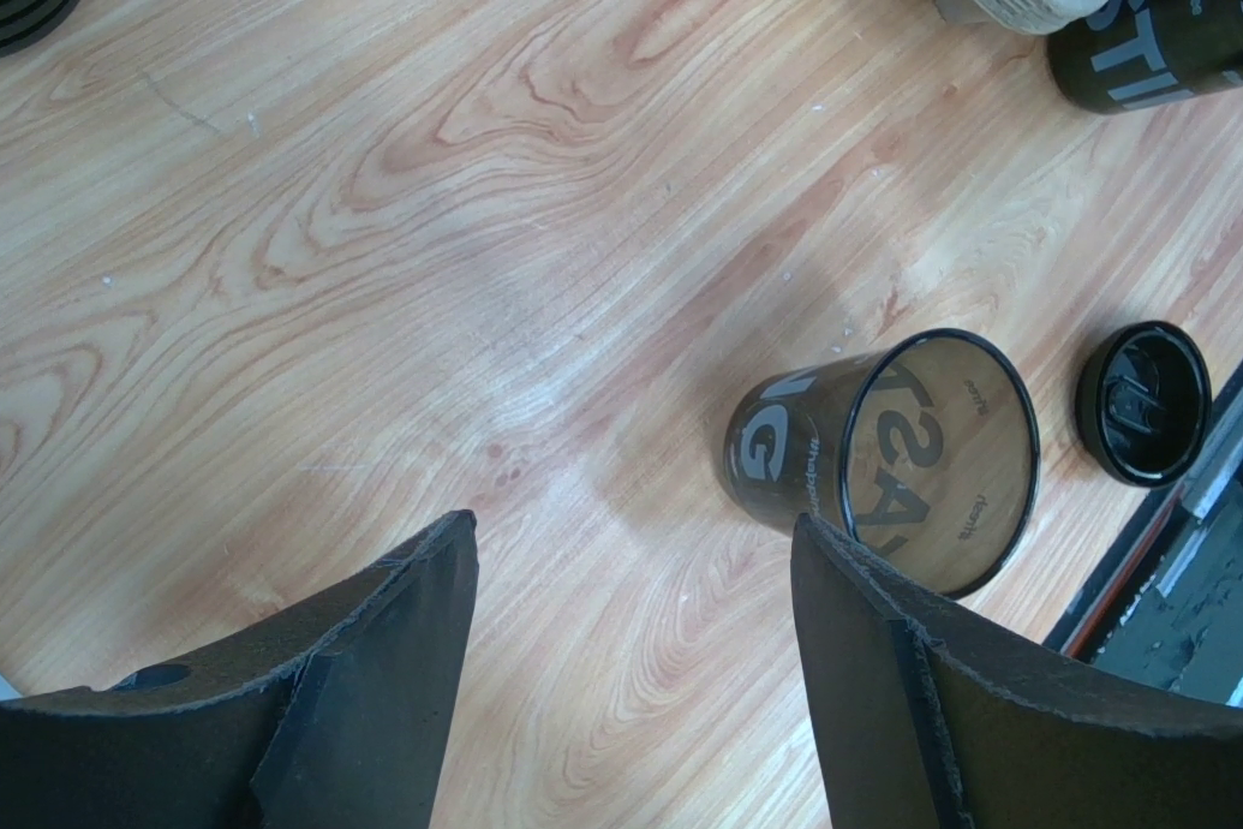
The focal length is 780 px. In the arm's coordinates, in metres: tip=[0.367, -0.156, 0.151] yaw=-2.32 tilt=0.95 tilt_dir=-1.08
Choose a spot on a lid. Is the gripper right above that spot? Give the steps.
Lid: at (1146, 388)
Spot straight below the gripper: (471, 491)
Error right in the image ≈ 0.366 m
Error up in the image ≈ 0.050 m
Image right, in the arm's axes = (cos(yaw), sin(yaw)) = (cos(-2.32), sin(-2.32)) = (-0.681, -0.732)
Image up, in the arm's axes = (-sin(yaw), cos(yaw)) = (0.732, -0.681)
Move = error right × image right + error up × image up = 0.366 × (-0.681, -0.732) + 0.050 × (0.732, -0.681) = (-0.213, -0.302) m
New position = tip + move = (0.367, -0.156) + (-0.213, -0.302) = (0.154, -0.458) m
Distance to move = √((-0.213)² + (-0.302)²) = 0.370 m
Lined up (within 0.02 m)? 0.370 ≥ 0.02, so no
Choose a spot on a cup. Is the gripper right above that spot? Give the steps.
Cup: at (884, 442)
Spot straight below the gripper: (471, 491)
Error right in the image ≈ 0.130 m
Error up in the image ≈ 0.019 m
Image right, in the arm's axes = (cos(yaw), sin(yaw)) = (cos(-2.32), sin(-2.32)) = (-0.681, -0.732)
Image up, in the arm's axes = (-sin(yaw), cos(yaw)) = (0.732, -0.681)
Move = error right × image right + error up × image up = 0.130 × (-0.681, -0.732) + 0.019 × (0.732, -0.681) = (-0.075, -0.108) m
New position = tip + move = (0.367, -0.156) + (-0.075, -0.108) = (0.292, -0.264) m
Distance to move = √((-0.075)² + (-0.108)²) = 0.131 m
Lined up (within 0.02 m)? 0.131 ≥ 0.02, so no
